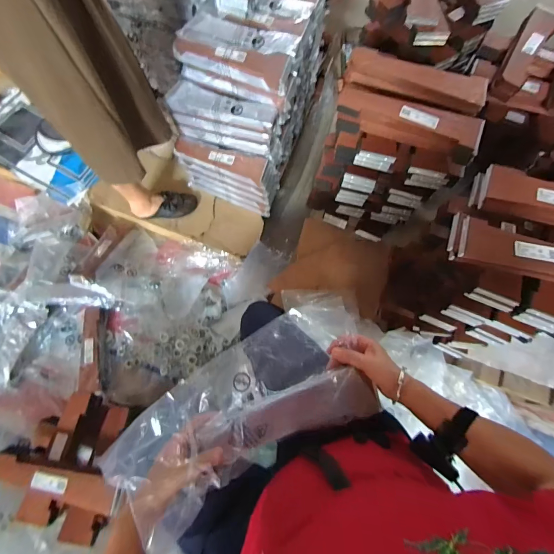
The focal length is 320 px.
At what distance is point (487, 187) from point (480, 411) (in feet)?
2.266

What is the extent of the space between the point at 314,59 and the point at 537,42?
22.55 inches

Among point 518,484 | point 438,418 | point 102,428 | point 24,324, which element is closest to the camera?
point 518,484

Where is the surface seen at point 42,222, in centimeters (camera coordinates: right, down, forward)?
(-85.7, -20.0, 116.8)

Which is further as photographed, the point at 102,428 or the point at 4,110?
the point at 4,110

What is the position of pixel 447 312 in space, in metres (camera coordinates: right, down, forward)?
(0.372, 0.079, 0.697)

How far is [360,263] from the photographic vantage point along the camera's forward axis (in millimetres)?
1044

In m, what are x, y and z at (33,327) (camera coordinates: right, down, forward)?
(-0.770, 0.158, 1.008)

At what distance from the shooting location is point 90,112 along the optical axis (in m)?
0.691

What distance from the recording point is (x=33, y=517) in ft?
2.291

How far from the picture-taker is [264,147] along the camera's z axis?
94.1 cm

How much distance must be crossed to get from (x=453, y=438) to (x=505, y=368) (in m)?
0.731

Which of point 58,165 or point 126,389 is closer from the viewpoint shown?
point 126,389

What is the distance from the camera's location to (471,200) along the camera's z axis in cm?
63.9

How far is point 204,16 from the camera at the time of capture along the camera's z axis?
2.654ft

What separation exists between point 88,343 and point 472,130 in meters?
1.196

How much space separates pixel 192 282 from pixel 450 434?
0.903 metres

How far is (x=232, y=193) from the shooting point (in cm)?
108.8

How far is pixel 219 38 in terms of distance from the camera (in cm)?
79.9

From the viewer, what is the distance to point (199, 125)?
90.4 centimetres

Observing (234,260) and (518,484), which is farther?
(234,260)

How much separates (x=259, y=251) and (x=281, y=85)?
1.744 feet

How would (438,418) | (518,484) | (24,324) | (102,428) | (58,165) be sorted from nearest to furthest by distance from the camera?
(518,484)
(438,418)
(102,428)
(24,324)
(58,165)
